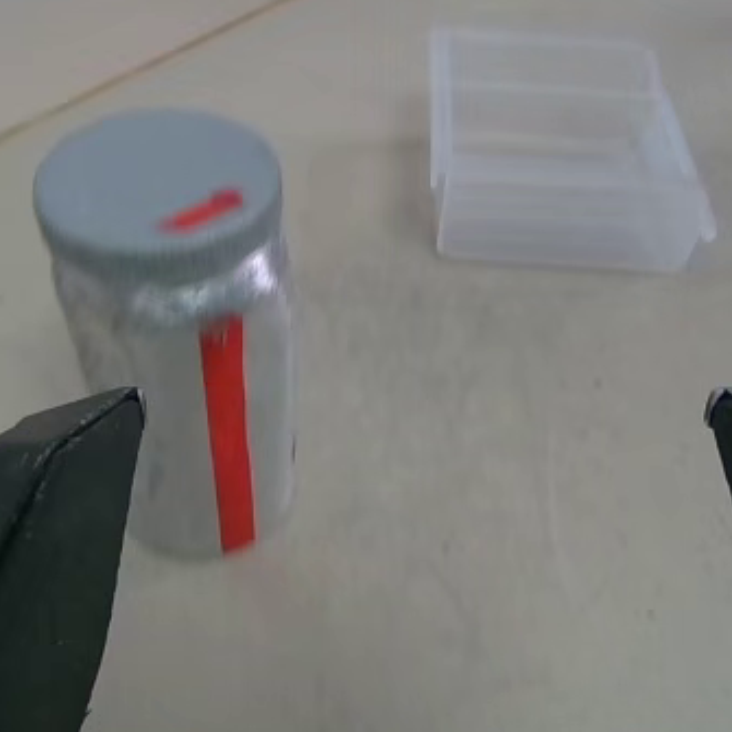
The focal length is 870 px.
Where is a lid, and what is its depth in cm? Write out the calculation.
Pixel: (151, 195)
Opposite edges: (36, 195), (280, 195)
Size in the image = 280 - 36 = 244 px
Real size ≈ 4.6 cm
Distance = focal length × real size / size in the image = 870 × 4.6 / 244 = 16.4 cm
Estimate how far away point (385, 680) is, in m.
0.208
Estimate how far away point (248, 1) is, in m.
0.441
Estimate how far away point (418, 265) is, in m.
0.312
